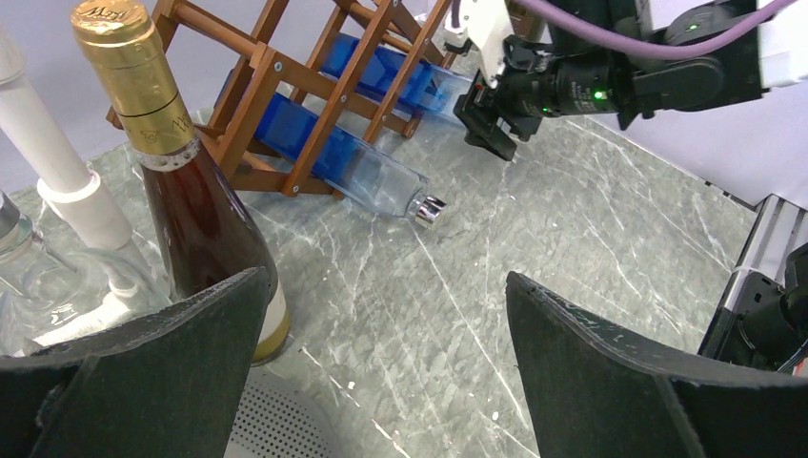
A mislabeled point sits on the bottle at (x=209, y=234) although it was supposed to mark the silver cap at (x=433, y=205). Is the mistake an offset to the right or left?
1) left
2) right
=> 1
If x runs from the photo's left edge rightward, is the silver cap at (x=433, y=205)'s x minus the bottle at (x=209, y=234)'s x positive?
1) yes
2) no
=> 1
